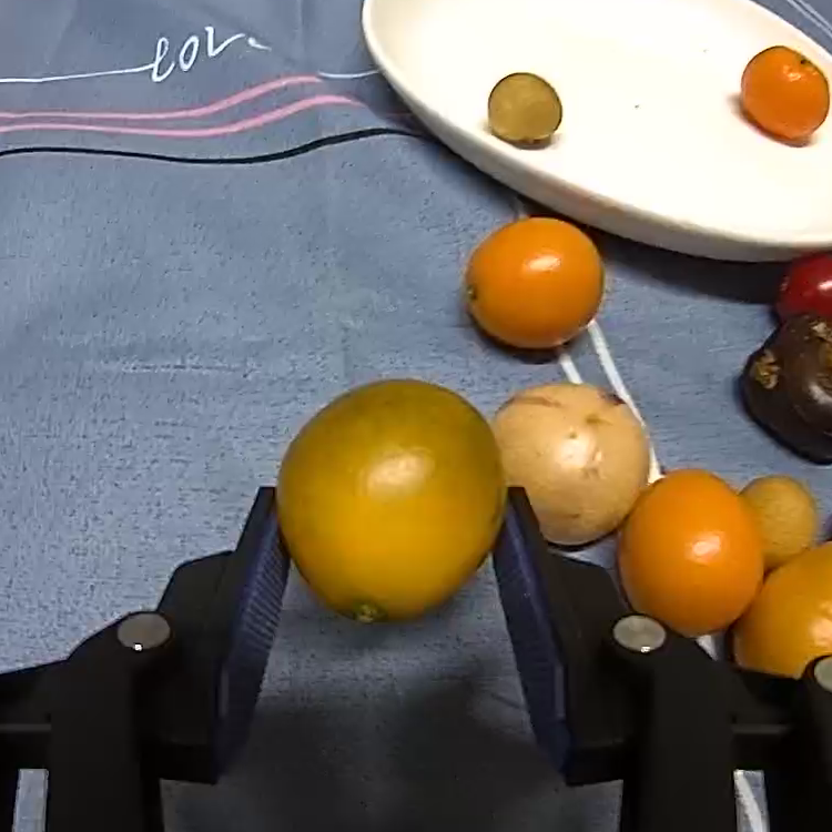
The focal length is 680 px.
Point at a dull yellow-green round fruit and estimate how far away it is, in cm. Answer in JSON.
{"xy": [391, 485], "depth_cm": 10.3}
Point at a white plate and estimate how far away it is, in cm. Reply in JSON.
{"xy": [643, 49], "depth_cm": 32.0}
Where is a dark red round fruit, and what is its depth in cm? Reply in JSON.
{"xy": [817, 284], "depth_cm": 19.2}
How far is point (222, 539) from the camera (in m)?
0.154
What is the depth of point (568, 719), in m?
0.065
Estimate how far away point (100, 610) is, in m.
0.139
